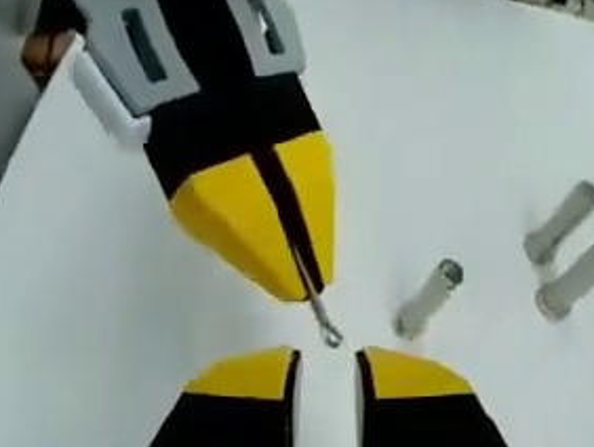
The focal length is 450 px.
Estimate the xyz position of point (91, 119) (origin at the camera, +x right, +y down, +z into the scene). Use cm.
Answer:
(-15.0, -7.1, 29.4)

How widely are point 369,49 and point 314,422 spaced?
0.323 m

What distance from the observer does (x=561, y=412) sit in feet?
0.687

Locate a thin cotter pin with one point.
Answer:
[323,319]

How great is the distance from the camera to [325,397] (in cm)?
21.0

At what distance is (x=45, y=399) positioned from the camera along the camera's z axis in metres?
0.186

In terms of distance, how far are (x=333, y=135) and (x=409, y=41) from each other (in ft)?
0.564

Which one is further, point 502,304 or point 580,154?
point 580,154

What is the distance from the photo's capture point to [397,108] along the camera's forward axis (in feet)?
1.125

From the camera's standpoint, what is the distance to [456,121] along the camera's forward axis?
343 mm

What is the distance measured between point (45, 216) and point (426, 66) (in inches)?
13.42

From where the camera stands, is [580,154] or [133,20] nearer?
[133,20]

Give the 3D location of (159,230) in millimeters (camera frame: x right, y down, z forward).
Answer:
(-80, 6, 252)

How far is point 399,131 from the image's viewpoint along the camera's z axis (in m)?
0.326

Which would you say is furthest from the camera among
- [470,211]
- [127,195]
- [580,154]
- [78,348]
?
[580,154]

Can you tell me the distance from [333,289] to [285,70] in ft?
0.458

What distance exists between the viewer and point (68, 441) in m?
0.177

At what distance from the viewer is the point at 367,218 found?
277 mm
